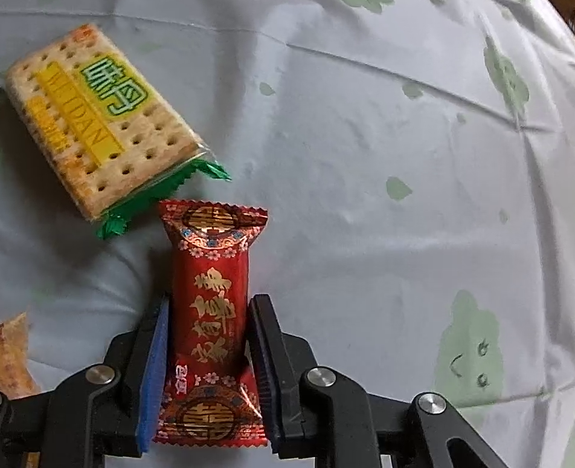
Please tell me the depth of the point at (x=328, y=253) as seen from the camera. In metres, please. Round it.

0.14 metres.

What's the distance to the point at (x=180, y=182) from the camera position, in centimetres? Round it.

Looks like 12 centimetres.

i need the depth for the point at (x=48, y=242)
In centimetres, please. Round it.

It's 11 centimetres away.

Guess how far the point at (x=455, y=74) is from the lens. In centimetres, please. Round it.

Its depth is about 20 centimetres.

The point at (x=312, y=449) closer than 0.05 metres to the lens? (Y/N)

N.

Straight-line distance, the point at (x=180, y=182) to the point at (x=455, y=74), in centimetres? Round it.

About 19 centimetres, straight-line.

